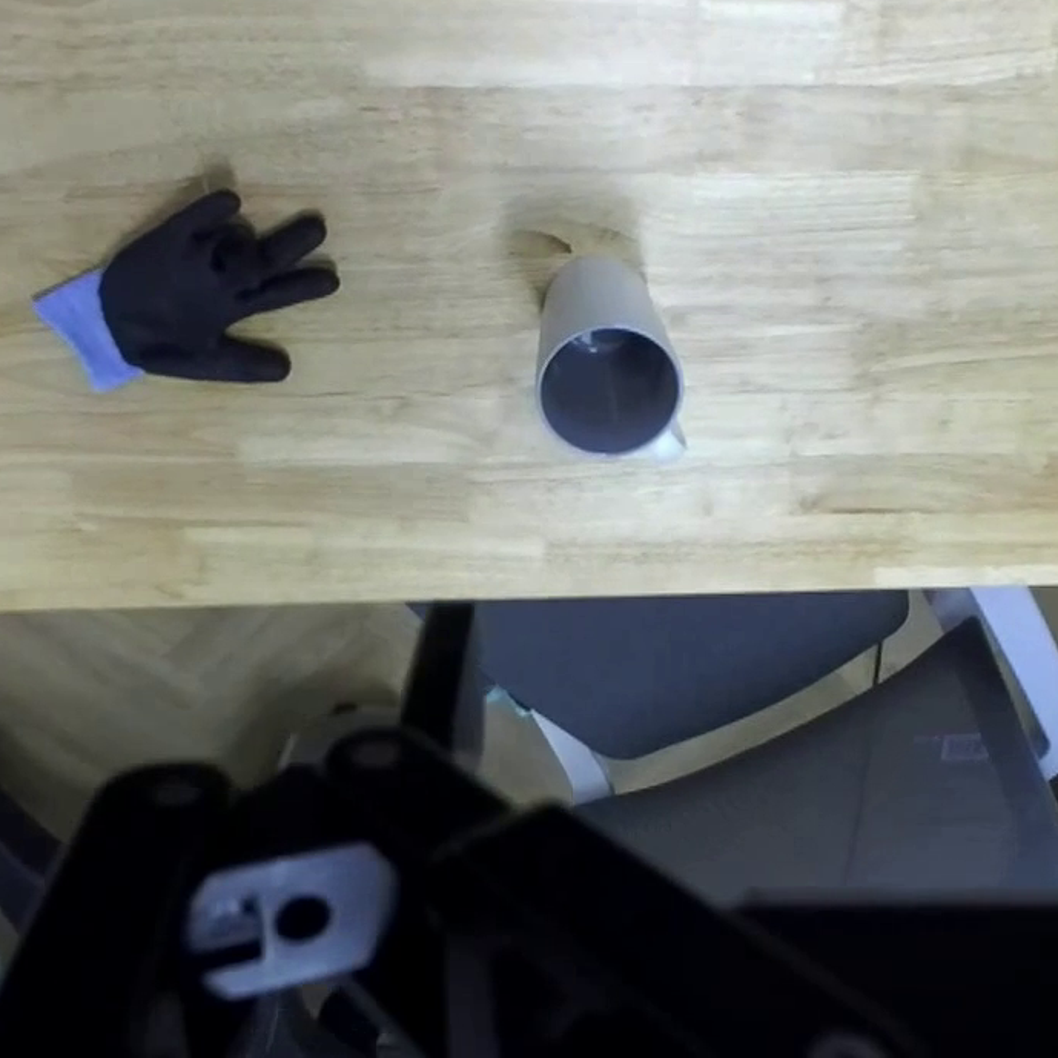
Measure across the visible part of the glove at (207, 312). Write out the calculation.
True size ≈ 11.2 cm
Opposite edges: (155, 227), (250, 381)
Size in the image = √((250 - 155)² + (381 - 227)²) = 181 px
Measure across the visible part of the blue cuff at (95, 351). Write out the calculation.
True size ≈ 7.2 cm
Opposite edges: (65, 284), (113, 389)
Size in the image = √((113 - 65)² + (389 - 284)²) = 115 px
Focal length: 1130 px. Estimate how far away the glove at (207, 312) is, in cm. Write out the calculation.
Depth = focal length · true size / size in the image = 1130 · 11.2 / 181 = 69.9 cm
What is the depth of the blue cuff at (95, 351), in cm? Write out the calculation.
Depth = focal length · true size / size in the image = 1130 · 7.2 / 115 = 70.7 cm
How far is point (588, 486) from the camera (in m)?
0.817
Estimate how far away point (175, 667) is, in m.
1.799
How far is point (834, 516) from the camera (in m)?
0.842
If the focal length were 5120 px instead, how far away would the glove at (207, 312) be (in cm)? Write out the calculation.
Depth = focal length · true size / size in the image = 5120 · 11.2 / 181 = 316.8 cm
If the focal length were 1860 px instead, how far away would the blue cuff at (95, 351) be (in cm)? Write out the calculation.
Depth = focal length · true size / size in the image = 1860 · 7.2 / 115 = 116.5 cm
